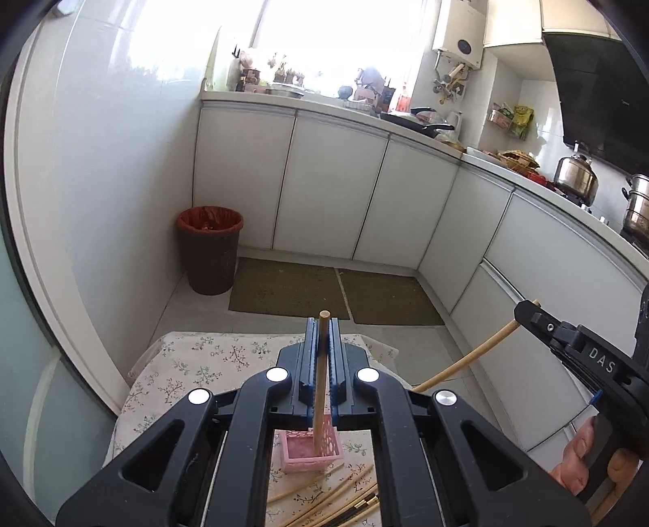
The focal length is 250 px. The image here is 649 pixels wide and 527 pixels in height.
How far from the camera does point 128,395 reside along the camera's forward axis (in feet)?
1.057

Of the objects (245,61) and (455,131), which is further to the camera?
(455,131)

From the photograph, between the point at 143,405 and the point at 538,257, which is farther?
the point at 538,257

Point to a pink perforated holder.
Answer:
[311, 445]

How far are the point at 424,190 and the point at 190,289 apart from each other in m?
1.153

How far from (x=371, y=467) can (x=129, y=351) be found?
26.75 inches

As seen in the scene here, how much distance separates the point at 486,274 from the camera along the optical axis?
0.860 m

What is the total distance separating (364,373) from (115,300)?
661mm

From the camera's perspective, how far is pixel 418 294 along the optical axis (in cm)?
130.3

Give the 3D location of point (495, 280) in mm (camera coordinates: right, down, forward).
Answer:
(663, 58, 809)

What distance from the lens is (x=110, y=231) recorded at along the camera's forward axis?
1.365 feet

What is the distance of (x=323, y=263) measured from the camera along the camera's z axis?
1.291 meters

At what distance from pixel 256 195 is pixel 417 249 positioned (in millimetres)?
874

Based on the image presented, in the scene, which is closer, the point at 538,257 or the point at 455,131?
the point at 538,257

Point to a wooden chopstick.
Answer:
(321, 389)

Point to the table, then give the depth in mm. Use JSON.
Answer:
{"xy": [195, 365], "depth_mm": 414}

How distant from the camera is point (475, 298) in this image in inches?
35.75

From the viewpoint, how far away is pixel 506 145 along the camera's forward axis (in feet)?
3.867

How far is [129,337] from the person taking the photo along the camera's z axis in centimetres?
53.0

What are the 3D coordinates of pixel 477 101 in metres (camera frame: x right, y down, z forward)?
(1.007, -1.085, 1.151)

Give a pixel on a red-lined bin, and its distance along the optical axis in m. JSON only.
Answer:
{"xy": [210, 249], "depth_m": 0.833}
